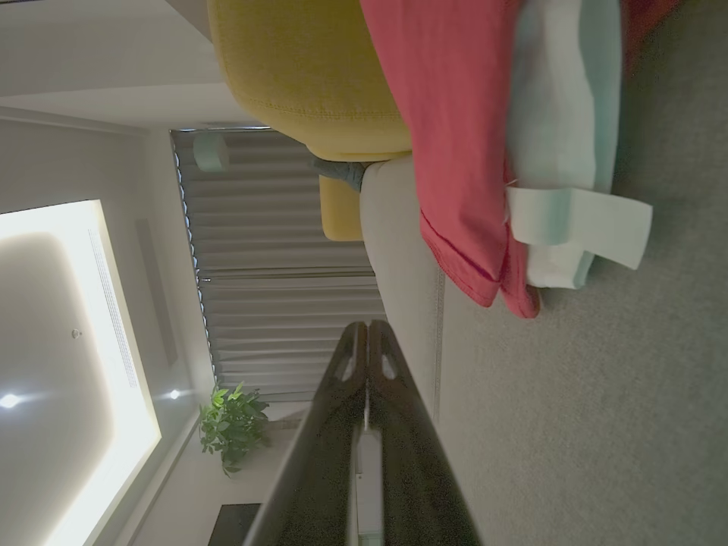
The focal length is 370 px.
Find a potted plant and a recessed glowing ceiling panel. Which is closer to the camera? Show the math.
Potted plant: pixel (228, 424), depth ~ 352.4 cm
Recessed glowing ceiling panel: pixel (7, 325), depth ~ 215.1 cm
Compare the depths: 215.1 < 352.4
Answer: recessed glowing ceiling panel
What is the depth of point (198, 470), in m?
3.48
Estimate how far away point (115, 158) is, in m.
3.07
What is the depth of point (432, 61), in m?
0.16
